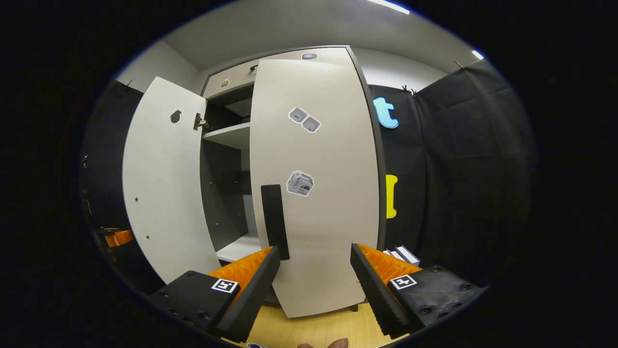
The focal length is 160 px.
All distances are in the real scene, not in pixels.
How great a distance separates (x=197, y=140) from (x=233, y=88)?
20.9cm

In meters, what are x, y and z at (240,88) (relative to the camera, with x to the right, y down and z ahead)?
(-0.210, -0.306, 0.359)

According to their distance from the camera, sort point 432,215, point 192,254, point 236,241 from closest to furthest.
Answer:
point 192,254
point 236,241
point 432,215

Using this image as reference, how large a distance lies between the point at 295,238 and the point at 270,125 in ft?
0.896

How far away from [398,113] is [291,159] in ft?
3.462

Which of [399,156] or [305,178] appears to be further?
[399,156]

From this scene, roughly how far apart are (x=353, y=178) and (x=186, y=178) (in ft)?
1.355

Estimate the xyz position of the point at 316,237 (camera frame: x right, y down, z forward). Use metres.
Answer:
(0.012, 0.143, 0.304)

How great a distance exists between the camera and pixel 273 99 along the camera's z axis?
0.999 ft

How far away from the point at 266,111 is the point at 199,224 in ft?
1.267

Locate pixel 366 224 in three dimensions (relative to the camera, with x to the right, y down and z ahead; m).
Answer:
(0.121, 0.115, 0.305)

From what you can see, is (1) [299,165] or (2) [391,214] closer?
(1) [299,165]

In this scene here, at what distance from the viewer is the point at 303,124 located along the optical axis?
306 mm

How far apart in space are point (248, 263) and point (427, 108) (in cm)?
135.7

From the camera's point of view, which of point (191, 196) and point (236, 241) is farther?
point (236, 241)

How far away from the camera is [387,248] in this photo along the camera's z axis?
0.881 metres

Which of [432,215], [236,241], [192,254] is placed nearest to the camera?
[192,254]

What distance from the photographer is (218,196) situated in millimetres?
470

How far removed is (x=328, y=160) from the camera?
0.306 meters

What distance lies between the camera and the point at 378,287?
6.3 cm

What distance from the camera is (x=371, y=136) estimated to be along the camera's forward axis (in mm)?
306

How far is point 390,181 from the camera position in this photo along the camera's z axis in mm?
892

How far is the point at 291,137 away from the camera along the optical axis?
12.01 inches
